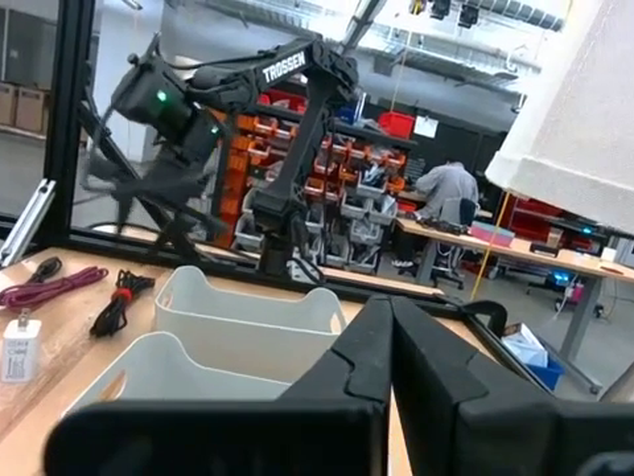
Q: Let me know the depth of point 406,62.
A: That's 4484 mm.
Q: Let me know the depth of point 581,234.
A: That's 3012 mm.
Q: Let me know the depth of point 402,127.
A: That's 2710 mm.
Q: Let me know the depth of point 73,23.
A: That's 668 mm.
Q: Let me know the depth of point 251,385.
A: That's 371 mm.
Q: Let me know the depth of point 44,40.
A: That's 4534 mm.
